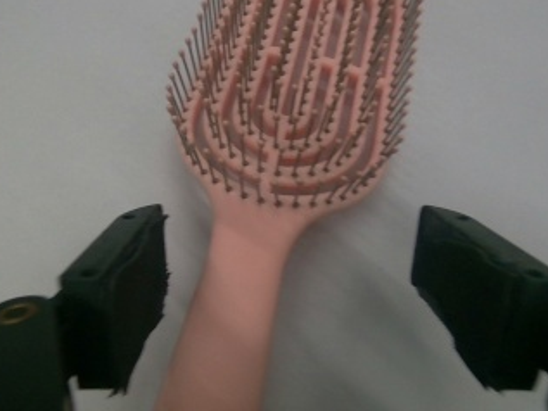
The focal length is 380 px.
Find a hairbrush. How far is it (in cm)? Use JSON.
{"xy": [289, 88], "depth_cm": 11.8}
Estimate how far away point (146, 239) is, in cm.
7.9
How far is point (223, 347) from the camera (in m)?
0.089
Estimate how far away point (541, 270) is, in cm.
6.3
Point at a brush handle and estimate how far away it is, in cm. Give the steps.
Position in the image: (215, 377)
Opposite edges: (190, 310), (271, 327)
Span in the image = √((271 - 190)² + (327 - 310)²) = 83 px
Actual span ≈ 2.0 cm
Distance from the camera = focal length · actual span / span in the image = 380 · 2.0 / 83 = 9.2 cm
